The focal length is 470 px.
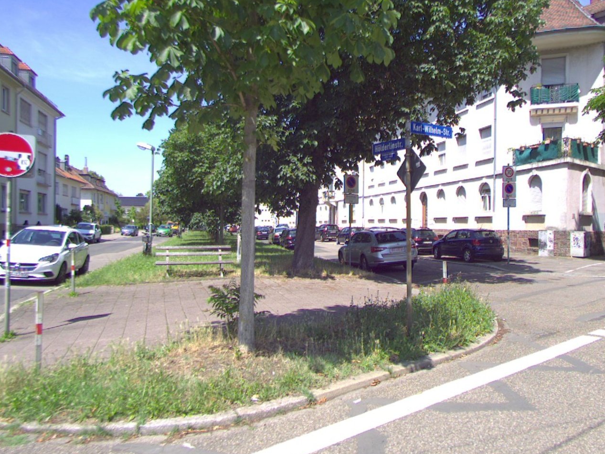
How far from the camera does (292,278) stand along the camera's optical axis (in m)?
12.4

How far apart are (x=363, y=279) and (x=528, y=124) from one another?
1601cm

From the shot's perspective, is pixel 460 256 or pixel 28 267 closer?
pixel 28 267

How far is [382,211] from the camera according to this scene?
41.3m

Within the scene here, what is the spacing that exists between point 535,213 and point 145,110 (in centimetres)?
2096

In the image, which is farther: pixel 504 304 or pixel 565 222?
pixel 565 222

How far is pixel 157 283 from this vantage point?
11475mm

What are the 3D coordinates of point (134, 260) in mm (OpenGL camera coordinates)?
(-6121, -1184, -17390)

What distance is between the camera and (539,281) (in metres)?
13.0

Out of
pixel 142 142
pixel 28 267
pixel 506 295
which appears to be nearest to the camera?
pixel 506 295

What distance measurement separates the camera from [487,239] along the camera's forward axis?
19920 millimetres

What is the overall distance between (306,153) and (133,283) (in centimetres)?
546

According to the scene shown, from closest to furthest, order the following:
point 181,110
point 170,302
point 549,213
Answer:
point 181,110
point 170,302
point 549,213

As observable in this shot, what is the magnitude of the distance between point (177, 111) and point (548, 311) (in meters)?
7.42

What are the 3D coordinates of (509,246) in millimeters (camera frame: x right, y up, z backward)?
(10448, -945, -23695)

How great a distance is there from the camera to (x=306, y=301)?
9050mm

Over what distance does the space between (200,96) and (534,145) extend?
2165 cm

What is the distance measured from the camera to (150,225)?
1935 centimetres

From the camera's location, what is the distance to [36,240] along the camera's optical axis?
14436 mm

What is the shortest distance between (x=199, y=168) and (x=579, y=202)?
16709 millimetres

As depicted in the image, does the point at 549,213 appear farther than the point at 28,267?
Yes

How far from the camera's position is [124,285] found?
11.4 m

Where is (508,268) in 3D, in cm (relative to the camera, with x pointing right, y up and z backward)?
(753, -145, -1715)
